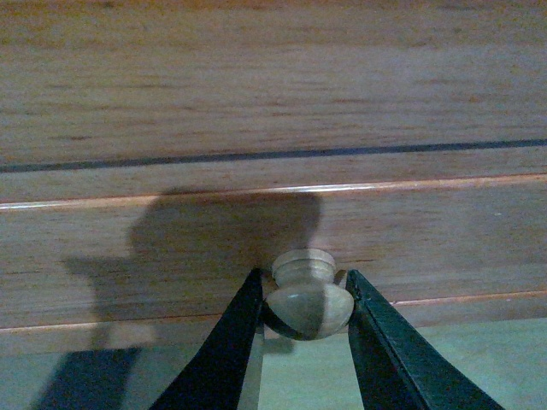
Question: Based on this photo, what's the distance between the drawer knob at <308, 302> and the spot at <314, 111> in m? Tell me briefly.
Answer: ~0.045 metres

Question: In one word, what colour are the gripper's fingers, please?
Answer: Black

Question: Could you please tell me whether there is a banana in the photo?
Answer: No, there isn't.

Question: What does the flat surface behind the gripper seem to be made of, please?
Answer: It seems to be made of wood.

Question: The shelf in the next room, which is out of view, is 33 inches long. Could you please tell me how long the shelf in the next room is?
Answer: The shelf in the next room is 33 inches long.

